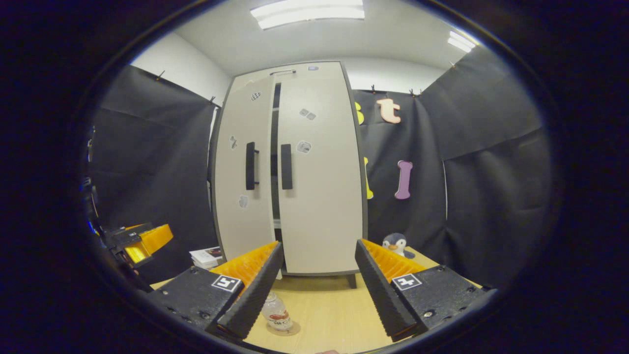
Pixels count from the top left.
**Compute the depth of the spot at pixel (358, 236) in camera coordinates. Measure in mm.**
450 millimetres

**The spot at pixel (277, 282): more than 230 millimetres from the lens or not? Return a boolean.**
True

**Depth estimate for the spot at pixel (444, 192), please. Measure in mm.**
895 millimetres

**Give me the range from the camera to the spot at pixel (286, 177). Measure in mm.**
453 millimetres

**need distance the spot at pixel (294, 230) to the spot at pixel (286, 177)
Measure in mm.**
183 millimetres

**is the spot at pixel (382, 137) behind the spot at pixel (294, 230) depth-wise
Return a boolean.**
True

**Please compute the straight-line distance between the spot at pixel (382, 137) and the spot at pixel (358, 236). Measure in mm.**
831 millimetres

